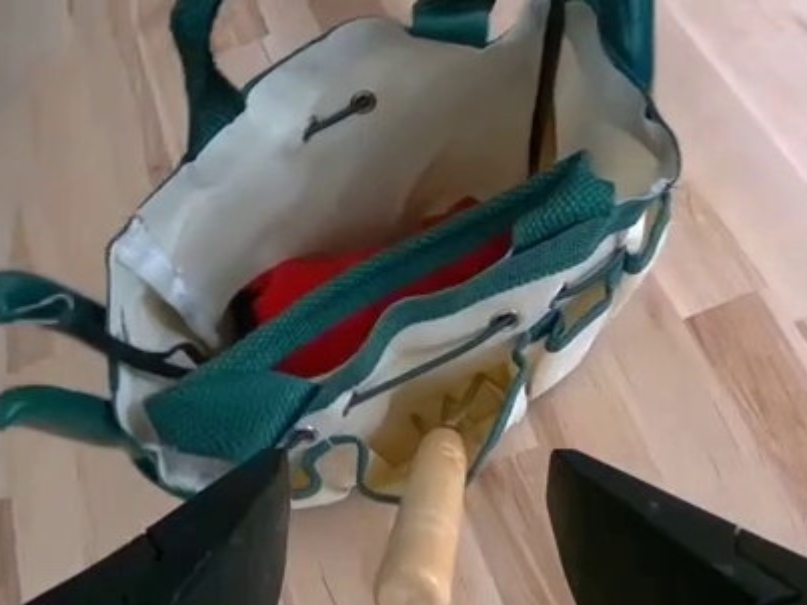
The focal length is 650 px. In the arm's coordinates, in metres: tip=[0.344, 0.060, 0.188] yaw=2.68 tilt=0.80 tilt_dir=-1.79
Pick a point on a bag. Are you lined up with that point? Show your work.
Bag: at (399, 121)
Spot straight below the gripper: (500, 573)
Error right in the image ≈ -0.010 m
Error up in the image ≈ 0.109 m
Image right, in the arm's axes = (cos(yaw), sin(yaw)) = (cos(2.68), sin(2.68)) = (-0.895, 0.445)
Image up, in the arm's axes = (-sin(yaw), cos(yaw)) = (-0.445, -0.895)
Move = error right * image right + error up * image up = -0.010 * (-0.895, 0.445) + 0.109 * (-0.445, -0.895) = (-0.040, -0.102) m
Goal = tip + move = (0.344, 0.060) + (-0.040, -0.102) = (0.304, -0.042) m
Length of the move = sqrt((-0.040)^2 + (-0.102)^2) = 0.110 m
Lined up (within 0.02 m)? 0.110 >= 0.02, so no
